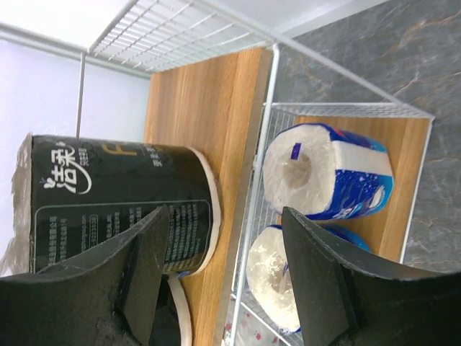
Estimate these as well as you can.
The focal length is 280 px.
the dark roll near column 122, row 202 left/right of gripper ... Left
